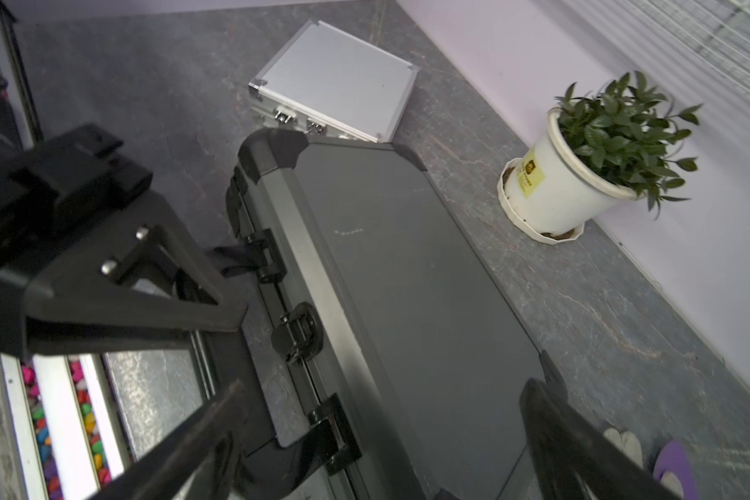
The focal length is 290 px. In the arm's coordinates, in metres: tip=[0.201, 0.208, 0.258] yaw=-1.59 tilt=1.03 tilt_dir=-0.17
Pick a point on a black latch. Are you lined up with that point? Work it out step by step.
Black latch: pixel (329, 430)
Going straight down, the gripper lands at: (345, 409)
Gap right in the picture ≈ -0.008 m
Gap up in the picture ≈ -0.010 m
Picture right, in the arm's axes = (cos(yaw), sin(yaw)) = (cos(-1.59), sin(-1.59)) = (-0.019, -1.000)
Picture up, in the arm's axes = (-sin(yaw), cos(yaw)) = (1.000, -0.019)
Move = gap right · picture right + gap up · picture up = -0.008 · (-0.019, -1.000) + (-0.010) · (1.000, -0.019) = (-0.010, 0.008) m
Goal = tip + move = (0.201, 0.208) + (-0.010, 0.008) = (0.191, 0.216) m
Distance to move = √((-0.010)² + 0.008²) = 0.013 m
Lined up (within 0.02 m)? 0.013 < 0.02, so yes
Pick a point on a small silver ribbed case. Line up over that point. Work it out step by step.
Small silver ribbed case: pixel (339, 95)
Going straight down, the gripper lands at: (345, 409)
Gap right in the picture ≈ -0.028 m
Gap up in the picture ≈ 0.381 m
Picture right, in the arm's axes = (cos(yaw), sin(yaw)) = (cos(-1.59), sin(-1.59)) = (-0.019, -1.000)
Picture up, in the arm's axes = (-sin(yaw), cos(yaw)) = (1.000, -0.019)
Move = gap right · picture right + gap up · picture up = -0.028 · (-0.019, -1.000) + 0.381 · (1.000, -0.019) = (0.382, 0.021) m
Goal = tip + move = (0.201, 0.208) + (0.382, 0.021) = (0.583, 0.229) m
Distance to move = √(0.382² + 0.021²) = 0.383 m
Lined up already (within 0.02 m)? 0.383 ≥ 0.02, so no
